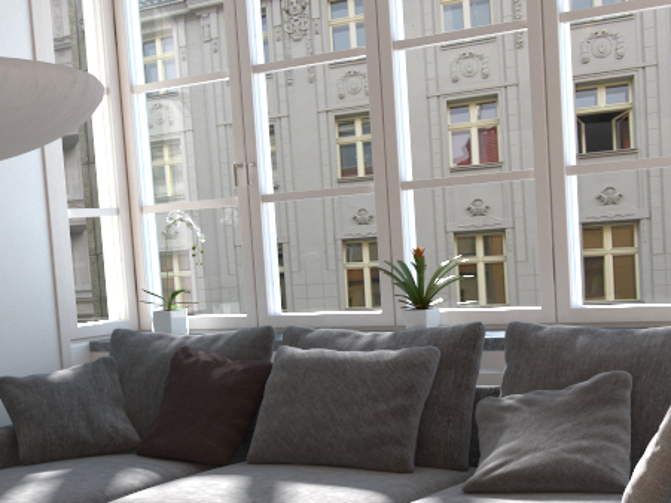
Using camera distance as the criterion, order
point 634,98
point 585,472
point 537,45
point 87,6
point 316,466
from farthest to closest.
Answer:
point 634,98 → point 87,6 → point 537,45 → point 316,466 → point 585,472

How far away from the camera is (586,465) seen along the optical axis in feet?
11.9

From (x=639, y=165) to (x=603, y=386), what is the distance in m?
1.04

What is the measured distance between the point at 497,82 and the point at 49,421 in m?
60.4

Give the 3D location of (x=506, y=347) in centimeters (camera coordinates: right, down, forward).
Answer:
(55, 31, 424)

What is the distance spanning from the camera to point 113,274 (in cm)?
4258

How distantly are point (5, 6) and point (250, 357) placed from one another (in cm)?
184

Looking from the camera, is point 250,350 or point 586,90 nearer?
point 250,350

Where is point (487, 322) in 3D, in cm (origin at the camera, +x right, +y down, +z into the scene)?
(57, 27, 494)

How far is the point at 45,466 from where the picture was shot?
467 cm

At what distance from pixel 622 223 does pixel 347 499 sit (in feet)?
192

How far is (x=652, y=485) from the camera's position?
10.5ft

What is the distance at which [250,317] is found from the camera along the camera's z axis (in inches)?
220

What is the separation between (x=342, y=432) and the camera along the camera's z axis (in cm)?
427

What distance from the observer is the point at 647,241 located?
60068 mm

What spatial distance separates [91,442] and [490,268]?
2358 inches

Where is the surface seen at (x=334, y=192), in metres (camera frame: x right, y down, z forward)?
(-0.01, -0.23, 5.33)

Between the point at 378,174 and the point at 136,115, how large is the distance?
2019cm

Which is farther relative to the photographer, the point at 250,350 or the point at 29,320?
the point at 29,320

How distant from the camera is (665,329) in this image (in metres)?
3.97

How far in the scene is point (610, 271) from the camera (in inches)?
2401

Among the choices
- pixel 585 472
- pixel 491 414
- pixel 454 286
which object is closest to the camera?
pixel 585 472
